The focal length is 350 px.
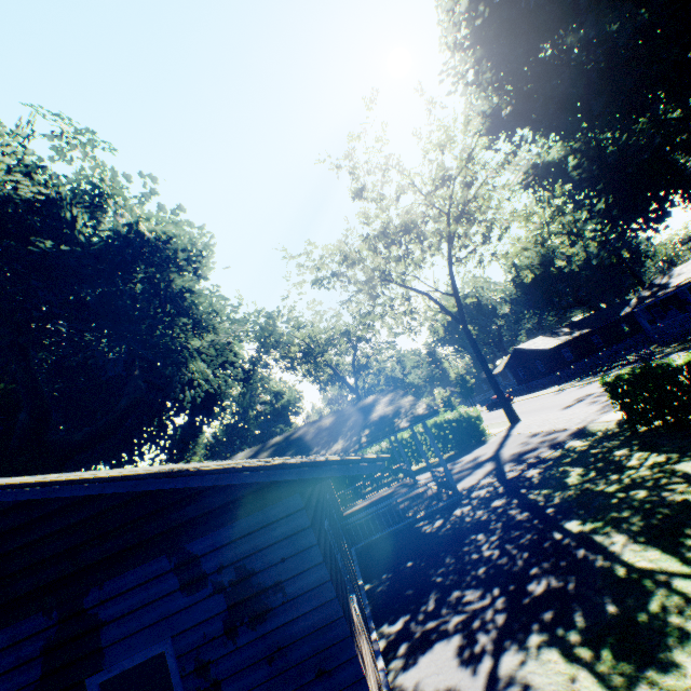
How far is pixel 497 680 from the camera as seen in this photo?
508 cm

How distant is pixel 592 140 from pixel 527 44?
13.1 metres

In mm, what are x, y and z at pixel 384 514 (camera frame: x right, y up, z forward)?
(1943, -8329, 17031)

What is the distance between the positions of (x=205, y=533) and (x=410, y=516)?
12025 millimetres

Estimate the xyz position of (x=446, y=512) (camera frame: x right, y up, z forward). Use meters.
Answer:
(3.98, -6.57, 13.61)

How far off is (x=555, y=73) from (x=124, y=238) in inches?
1040

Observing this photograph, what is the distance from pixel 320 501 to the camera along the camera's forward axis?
7.96 metres

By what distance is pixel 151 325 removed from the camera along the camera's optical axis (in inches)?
690

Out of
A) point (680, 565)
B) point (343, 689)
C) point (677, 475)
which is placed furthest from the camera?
point (677, 475)

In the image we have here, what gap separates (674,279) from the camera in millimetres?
37719

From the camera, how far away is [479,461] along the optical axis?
19844mm

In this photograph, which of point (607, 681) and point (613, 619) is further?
point (613, 619)

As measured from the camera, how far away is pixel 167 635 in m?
4.37

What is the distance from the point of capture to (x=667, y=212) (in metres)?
24.6

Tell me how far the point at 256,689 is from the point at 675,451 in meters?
12.1

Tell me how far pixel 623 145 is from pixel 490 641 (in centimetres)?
2803

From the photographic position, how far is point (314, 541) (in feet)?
15.6

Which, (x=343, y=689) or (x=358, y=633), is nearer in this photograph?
(x=343, y=689)

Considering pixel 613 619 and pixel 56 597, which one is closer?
pixel 56 597

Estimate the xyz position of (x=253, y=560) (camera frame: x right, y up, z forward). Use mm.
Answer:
(-1244, -2903, 4656)

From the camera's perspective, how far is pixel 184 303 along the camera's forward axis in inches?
703

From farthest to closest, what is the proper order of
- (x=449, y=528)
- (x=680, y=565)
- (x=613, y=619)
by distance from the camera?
(x=449, y=528) → (x=680, y=565) → (x=613, y=619)

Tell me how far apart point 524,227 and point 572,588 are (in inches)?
2259
